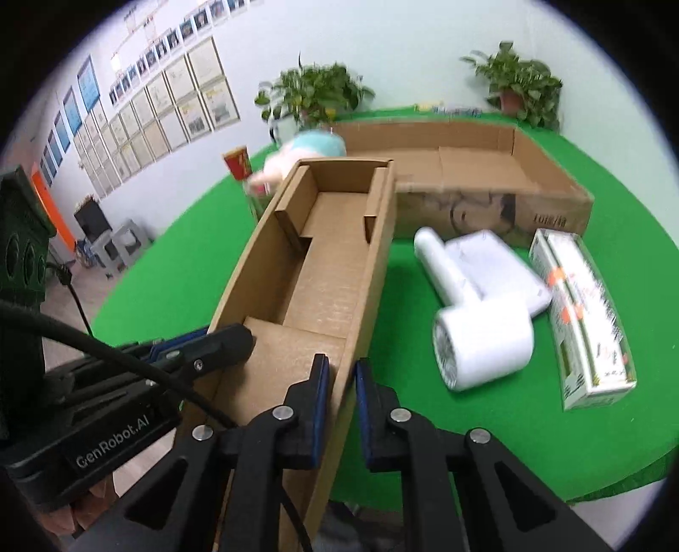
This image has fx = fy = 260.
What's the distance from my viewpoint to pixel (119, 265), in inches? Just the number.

78.3

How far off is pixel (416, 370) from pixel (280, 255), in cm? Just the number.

13.3

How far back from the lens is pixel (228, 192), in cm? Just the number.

58.9

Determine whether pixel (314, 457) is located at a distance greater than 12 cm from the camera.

no

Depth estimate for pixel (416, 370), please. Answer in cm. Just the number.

18.8

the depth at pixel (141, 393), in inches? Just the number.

3.1

